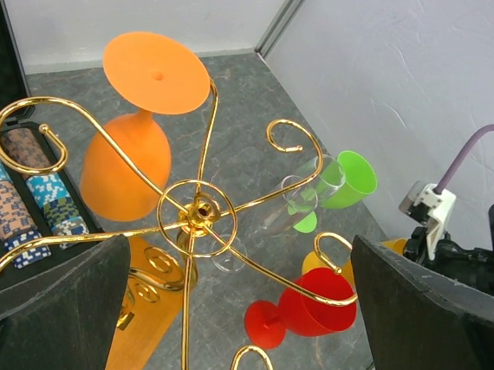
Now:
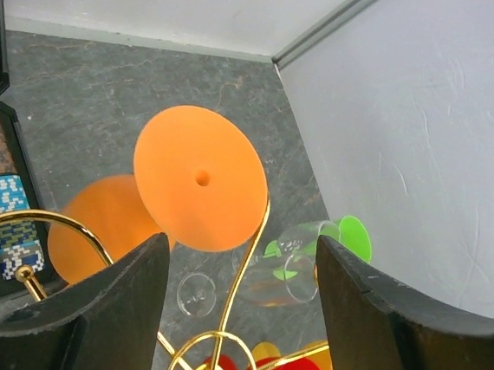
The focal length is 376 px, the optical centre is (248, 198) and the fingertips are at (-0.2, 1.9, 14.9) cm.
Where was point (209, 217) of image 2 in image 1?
[165, 98]
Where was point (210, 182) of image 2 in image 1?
[163, 77]
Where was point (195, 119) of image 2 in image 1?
[145, 41]
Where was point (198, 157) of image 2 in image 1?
[150, 64]
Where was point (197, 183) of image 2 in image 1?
[153, 79]
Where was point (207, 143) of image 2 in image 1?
[157, 56]
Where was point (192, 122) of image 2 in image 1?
[143, 44]
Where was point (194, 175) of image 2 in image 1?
[150, 75]
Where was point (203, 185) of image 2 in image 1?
[158, 79]
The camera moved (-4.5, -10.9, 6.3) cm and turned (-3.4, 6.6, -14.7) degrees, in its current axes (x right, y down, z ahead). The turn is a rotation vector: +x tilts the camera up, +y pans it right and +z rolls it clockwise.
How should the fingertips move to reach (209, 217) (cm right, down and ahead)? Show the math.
Match in image 1: (165, 98)
Lens distortion: small
Without the rotation = (165, 98) rotated by (3.4, -6.6, 14.7) degrees = (149, 46)
Parallax in y = 46 - 217 = -171 px
Pixels from centre = 46 - 198 = -152 px
Depth = (focal length * move down - pixels from centre * move ahead) / parallax = (376 * (-10.9) - (-152) * 6.3) / (-171) = (-4098.4 - (-957.6)) / (-171) = -3140.8 / (-171) = 18.4 cm
Right of the camera = (x - centre x) * depth / focal length = (209 - 248) * 18.4 / 376 = -1.9 cm
Down from the camera = (y - centre y) * depth / focal length = (217 - 198) * 18.4 / 376 = 0.9 cm
Offset = (right, down, depth) - fingertips = (-1.9, 0.9, 18.4) - (-0.2, 1.9, 14.9) = (-1.7, -1.0, 3.5) cm
Would closing now pinch that exact spot? no
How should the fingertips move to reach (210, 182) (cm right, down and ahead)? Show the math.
Match in image 1: (163, 77)
Lens distortion: small
Without the rotation = (163, 77) rotated by (3.4, -6.6, 14.7) degrees = (153, 24)
Parallax in y = 24 - 182 = -158 px
Pixels from centre = 24 - 198 = -174 px
Depth = (focal length * move down - pixels from centre * move ahead) / parallax = (376 * (-10.9) - (-174) * 6.3) / (-158) = (-4098.4 - (-1096.2)) / (-158) = -3002.2 / (-158) = 19.0 cm
Right of the camera = (x - centre x) * depth / focal length = (210 - 248) * 19.0 / 376 = -1.9 cm
Down from the camera = (y - centre y) * depth / focal length = (182 - 198) * 19.0 / 376 = -0.8 cm
Offset = (right, down, depth) - fingertips = (-1.9, -0.8, 19.0) - (-0.2, 1.9, 14.9) = (-1.7, -2.7, 4.1) cm
Would closing now pinch that exact spot? no
